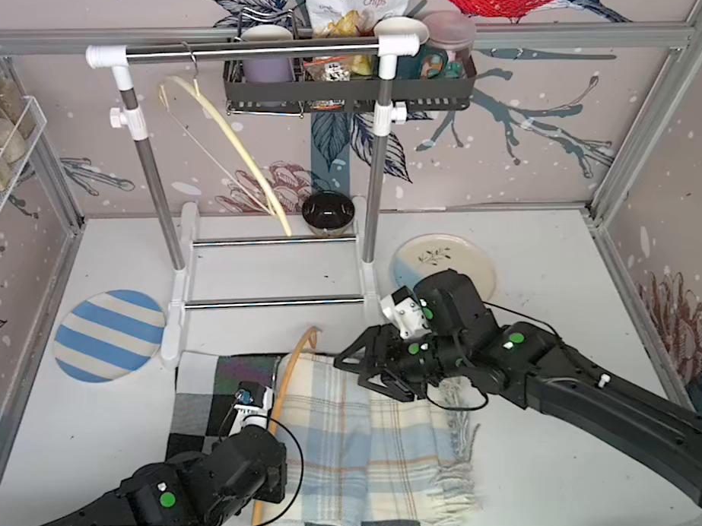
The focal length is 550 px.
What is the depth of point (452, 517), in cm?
78.9
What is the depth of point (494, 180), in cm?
126.0
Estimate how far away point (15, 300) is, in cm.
115.0
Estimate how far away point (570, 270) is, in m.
1.140
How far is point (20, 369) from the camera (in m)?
1.049
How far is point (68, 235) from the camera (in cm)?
127.9
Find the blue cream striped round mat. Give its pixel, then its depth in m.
(105, 336), 1.036 m
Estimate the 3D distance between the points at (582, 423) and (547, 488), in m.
0.387
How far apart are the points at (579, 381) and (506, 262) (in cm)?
64.3
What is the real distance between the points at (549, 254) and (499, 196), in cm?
19.1
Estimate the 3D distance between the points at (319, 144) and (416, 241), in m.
0.289
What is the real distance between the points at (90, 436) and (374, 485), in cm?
46.7
